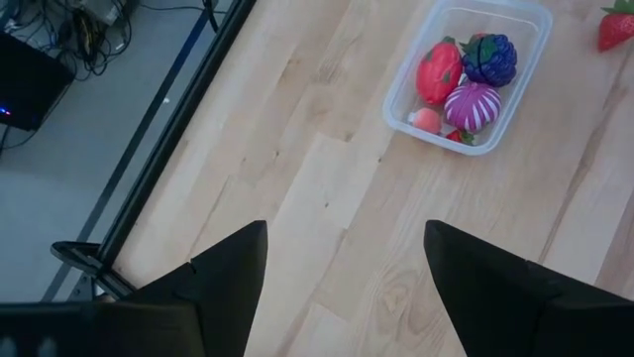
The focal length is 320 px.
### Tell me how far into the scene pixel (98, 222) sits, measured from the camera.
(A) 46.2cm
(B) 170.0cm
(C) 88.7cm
B

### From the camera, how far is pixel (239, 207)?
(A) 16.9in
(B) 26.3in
A

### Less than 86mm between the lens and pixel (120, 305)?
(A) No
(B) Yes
B

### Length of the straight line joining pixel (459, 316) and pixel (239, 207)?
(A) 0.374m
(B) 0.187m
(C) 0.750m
A

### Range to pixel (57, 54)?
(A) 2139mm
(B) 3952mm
A

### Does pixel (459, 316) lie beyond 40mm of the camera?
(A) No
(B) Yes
B

